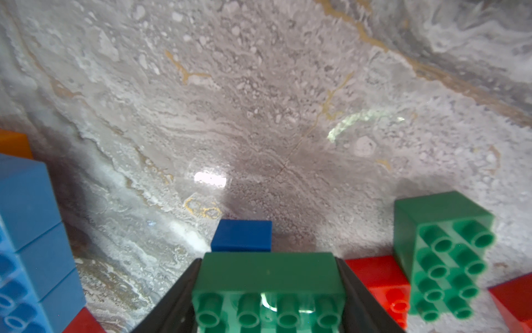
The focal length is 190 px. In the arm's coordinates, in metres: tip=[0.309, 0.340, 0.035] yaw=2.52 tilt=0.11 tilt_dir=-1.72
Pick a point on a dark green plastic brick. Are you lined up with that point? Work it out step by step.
Dark green plastic brick: at (269, 287)
Going straight down, the gripper lands at: (267, 269)
Gap right in the picture ~ 0.002 m
Gap up in the picture ~ 0.010 m (measured parallel to the ground, though from here the point appears below the landing spot)
Picture right, in the arm's axes = (cos(yaw), sin(yaw)) = (cos(2.52), sin(2.52)) = (-0.813, 0.582)
Picture up, in the arm's axes = (-sin(yaw), cos(yaw)) = (-0.582, -0.813)
Move = gap right * picture right + gap up * picture up = 0.002 * (-0.813, 0.582) + 0.010 * (-0.582, -0.813) = (-0.007, -0.007) m
New position = tip + move = (0.309, 0.340) + (-0.007, -0.007) = (0.302, 0.333) m
Length of the move = sqrt((-0.007)**2 + (-0.007)**2) = 0.010 m
Lined up (within 0.02 m)? 0.010 < 0.02, so yes
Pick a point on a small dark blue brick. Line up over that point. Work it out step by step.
Small dark blue brick: at (241, 235)
Going straight down, the gripper lands at: (267, 269)
Gap right in the picture ~ -0.015 m
Gap up in the picture ~ 0.010 m
Picture right, in the arm's axes = (cos(yaw), sin(yaw)) = (cos(2.52), sin(2.52)) = (-0.813, 0.582)
Picture up, in the arm's axes = (-sin(yaw), cos(yaw)) = (-0.582, -0.813)
Move = gap right * picture right + gap up * picture up = -0.015 * (-0.813, 0.582) + 0.010 * (-0.582, -0.813) = (0.006, -0.017) m
New position = tip + move = (0.309, 0.340) + (0.006, -0.017) = (0.315, 0.323) m
Length of the move = sqrt(0.006**2 + (-0.017)**2) = 0.018 m
Already lined up (within 0.02 m)? 0.018 < 0.02, so yes
